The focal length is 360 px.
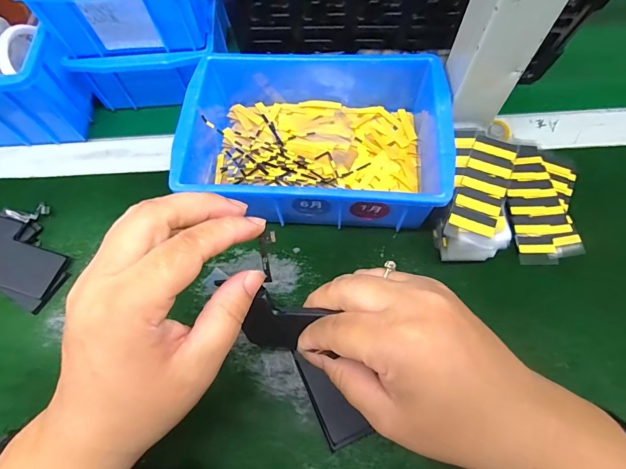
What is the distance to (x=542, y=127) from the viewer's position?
33.4cm

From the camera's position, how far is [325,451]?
232mm

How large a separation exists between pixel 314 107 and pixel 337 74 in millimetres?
36

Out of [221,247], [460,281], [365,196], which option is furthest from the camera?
[460,281]

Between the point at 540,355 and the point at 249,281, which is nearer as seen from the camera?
the point at 249,281

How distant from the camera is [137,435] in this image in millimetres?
148

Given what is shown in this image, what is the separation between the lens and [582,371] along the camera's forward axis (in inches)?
9.68

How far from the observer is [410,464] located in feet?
0.748

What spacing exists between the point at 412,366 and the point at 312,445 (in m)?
0.130

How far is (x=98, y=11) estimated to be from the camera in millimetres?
275

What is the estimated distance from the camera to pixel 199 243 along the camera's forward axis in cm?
15.2

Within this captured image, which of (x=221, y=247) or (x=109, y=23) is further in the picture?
(x=109, y=23)

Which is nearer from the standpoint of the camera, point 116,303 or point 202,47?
point 116,303

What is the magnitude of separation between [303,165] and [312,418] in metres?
0.188

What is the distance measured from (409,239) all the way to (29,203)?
33.0 cm

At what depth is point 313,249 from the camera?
0.960ft

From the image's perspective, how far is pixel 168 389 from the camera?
0.145 m

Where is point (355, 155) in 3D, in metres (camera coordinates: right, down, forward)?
(0.036, -0.067, 0.302)

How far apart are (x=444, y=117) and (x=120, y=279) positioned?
231 millimetres

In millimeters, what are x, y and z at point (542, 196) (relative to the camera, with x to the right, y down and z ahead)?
(192, -32, 298)

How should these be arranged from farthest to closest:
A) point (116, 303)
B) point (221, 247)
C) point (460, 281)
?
point (460, 281)
point (221, 247)
point (116, 303)

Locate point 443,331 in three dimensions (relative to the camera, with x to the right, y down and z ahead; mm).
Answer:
(54, 40, 148)

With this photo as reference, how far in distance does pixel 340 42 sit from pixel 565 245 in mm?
253
